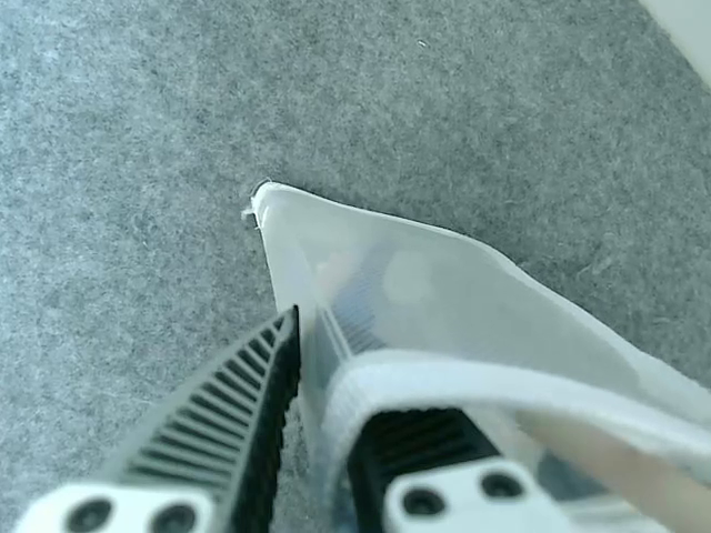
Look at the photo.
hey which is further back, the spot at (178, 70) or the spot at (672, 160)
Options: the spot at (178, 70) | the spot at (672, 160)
the spot at (672, 160)
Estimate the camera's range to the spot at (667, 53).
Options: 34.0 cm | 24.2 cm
34.0 cm
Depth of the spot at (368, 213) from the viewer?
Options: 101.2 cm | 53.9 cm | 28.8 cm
28.8 cm
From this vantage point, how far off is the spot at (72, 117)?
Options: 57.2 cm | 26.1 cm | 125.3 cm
26.1 cm
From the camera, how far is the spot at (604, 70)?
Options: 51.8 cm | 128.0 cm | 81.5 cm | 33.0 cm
33.0 cm
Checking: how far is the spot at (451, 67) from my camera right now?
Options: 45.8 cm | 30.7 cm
30.7 cm
